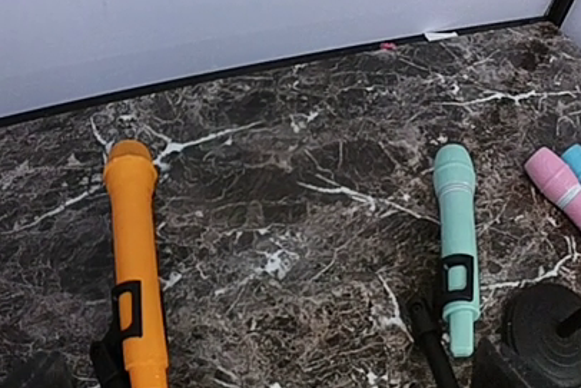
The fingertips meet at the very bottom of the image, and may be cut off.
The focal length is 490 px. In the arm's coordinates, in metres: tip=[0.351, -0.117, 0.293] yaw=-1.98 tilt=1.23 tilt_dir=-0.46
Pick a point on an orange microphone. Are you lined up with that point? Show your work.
Orange microphone: pixel (130, 173)
Going straight down, the gripper lands: below the image
Error right in the image: about -0.087 m
Error up in the image: about 0.239 m
Image right, in the arm's axes = (cos(yaw), sin(yaw)) = (cos(-1.98), sin(-1.98)) = (-0.398, -0.917)
Image up, in the arm's axes = (-sin(yaw), cos(yaw)) = (0.917, -0.398)
Move = error right * image right + error up * image up = -0.087 * (-0.398, -0.917) + 0.239 * (0.917, -0.398) = (0.254, -0.015) m
Target = tip + move = (0.351, -0.117) + (0.254, -0.015) = (0.605, -0.132) m
Length of the move = sqrt(0.254^2 + (-0.015)^2) = 0.254 m
Lined up (within 0.02 m)? 0.254 >= 0.02, so no
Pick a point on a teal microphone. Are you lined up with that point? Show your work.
Teal microphone: pixel (454, 173)
Going straight down, the gripper lands: below the image
Error right in the image: about 0.220 m
Error up in the image: about 0.268 m
Image right, in the arm's axes = (cos(yaw), sin(yaw)) = (cos(-1.98), sin(-1.98)) = (-0.398, -0.917)
Image up, in the arm's axes = (-sin(yaw), cos(yaw)) = (0.917, -0.398)
Move = error right * image right + error up * image up = 0.220 * (-0.398, -0.917) + 0.268 * (0.917, -0.398) = (0.158, -0.308) m
Target = tip + move = (0.351, -0.117) + (0.158, -0.308) = (0.509, -0.425) m
Length of the move = sqrt(0.158^2 + (-0.308)^2) = 0.346 m
Lined up (within 0.02 m)? 0.346 >= 0.02, so no
